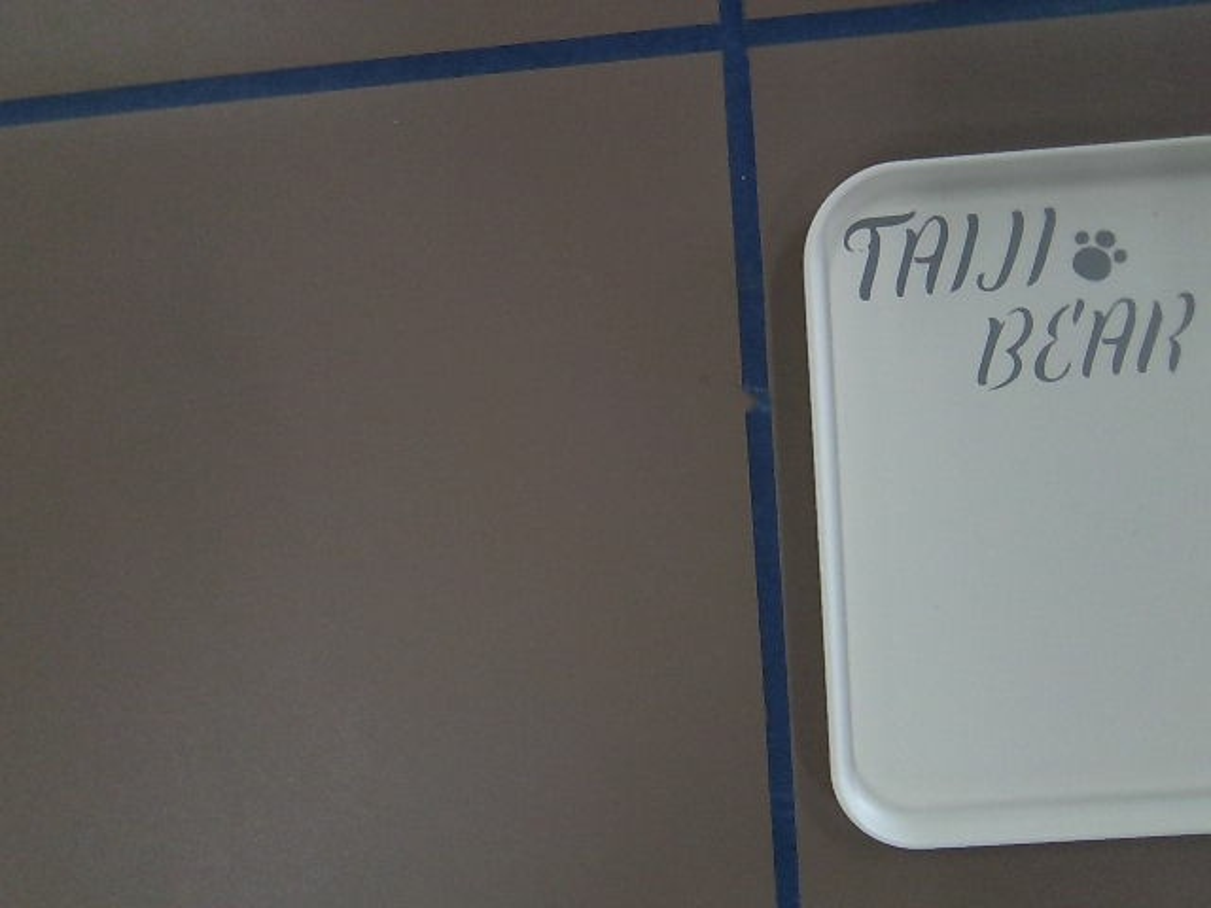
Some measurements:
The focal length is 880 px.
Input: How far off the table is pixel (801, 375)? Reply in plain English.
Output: Its height is 0.000 metres.
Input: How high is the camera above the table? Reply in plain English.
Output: It's 0.347 metres up.
